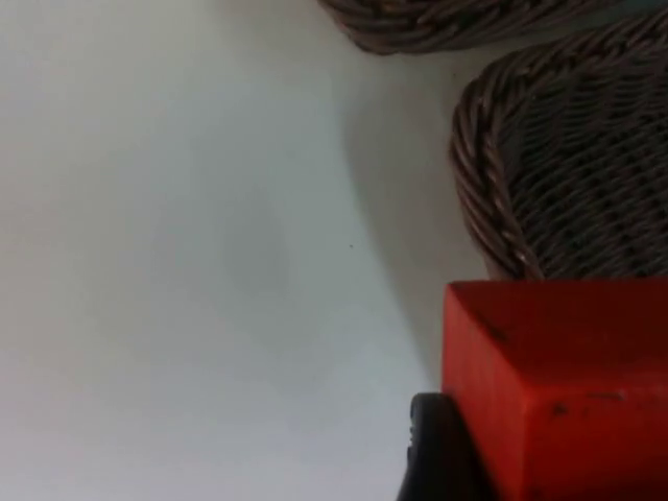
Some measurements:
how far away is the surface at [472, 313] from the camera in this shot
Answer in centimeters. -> Roughly 9.9cm
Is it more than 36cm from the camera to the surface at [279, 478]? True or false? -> False
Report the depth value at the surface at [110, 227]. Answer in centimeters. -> Roughly 24.2cm
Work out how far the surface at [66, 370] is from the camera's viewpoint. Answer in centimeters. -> Roughly 23.2cm
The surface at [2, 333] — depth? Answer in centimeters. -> Roughly 22.9cm
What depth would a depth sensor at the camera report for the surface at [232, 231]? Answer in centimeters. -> Roughly 25.3cm
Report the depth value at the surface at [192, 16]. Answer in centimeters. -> Roughly 26.0cm
